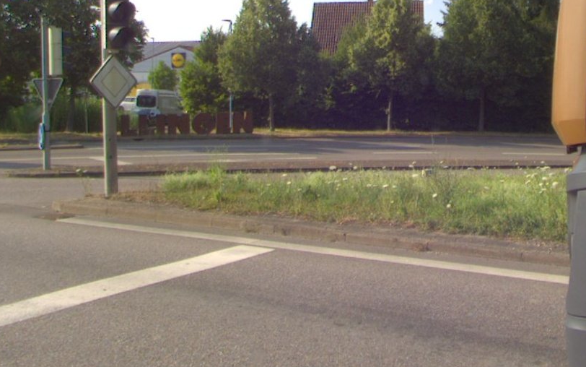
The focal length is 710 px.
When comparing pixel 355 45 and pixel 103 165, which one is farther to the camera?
pixel 355 45

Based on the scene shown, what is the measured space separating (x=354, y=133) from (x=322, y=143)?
772 cm

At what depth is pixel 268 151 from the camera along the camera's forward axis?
27583 millimetres

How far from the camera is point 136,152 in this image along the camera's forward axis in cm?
2551

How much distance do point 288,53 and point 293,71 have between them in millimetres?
1256

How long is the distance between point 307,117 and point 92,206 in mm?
32419

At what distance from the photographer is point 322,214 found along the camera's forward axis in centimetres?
866

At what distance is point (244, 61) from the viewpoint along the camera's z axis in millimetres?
35984

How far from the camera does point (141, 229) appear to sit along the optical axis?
9.12 meters

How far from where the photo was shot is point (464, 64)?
37.8 metres

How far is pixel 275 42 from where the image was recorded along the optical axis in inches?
1415

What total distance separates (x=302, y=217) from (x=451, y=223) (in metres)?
1.94

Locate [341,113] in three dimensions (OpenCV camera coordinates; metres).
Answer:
(2.96, -4.10, 42.17)

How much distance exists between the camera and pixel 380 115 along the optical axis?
4213 centimetres

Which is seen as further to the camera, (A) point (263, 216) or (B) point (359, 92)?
(B) point (359, 92)

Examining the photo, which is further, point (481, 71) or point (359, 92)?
point (359, 92)

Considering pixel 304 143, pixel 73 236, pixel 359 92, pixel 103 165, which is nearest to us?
pixel 73 236

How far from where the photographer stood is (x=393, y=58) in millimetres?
38808

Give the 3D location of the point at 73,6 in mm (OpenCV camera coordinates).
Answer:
(-9884, -7809, 32670)

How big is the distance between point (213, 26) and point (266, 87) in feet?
28.7

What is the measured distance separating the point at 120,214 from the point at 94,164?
11516 mm

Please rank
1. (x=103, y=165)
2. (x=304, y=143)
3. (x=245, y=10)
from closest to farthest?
(x=103, y=165) → (x=304, y=143) → (x=245, y=10)

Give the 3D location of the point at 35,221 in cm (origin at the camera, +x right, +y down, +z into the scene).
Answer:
(-341, 45, 1000)
